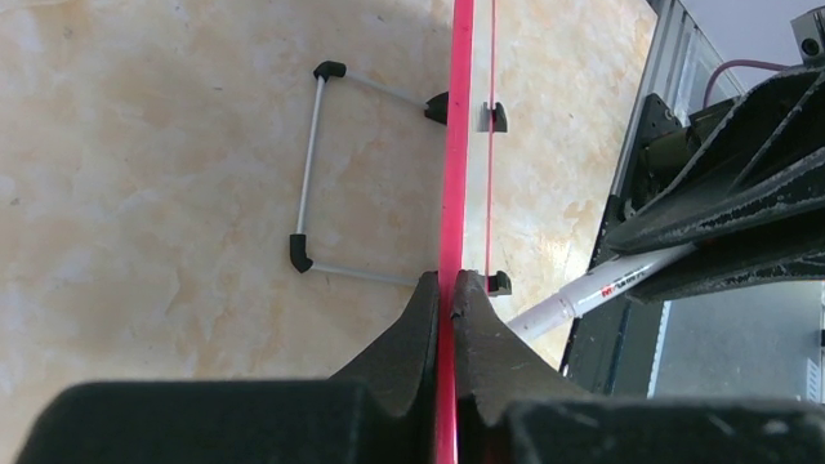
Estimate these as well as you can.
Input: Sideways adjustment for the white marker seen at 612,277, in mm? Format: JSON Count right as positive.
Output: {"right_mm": 48}
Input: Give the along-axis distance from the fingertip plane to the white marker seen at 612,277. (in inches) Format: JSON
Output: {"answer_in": 0.4}
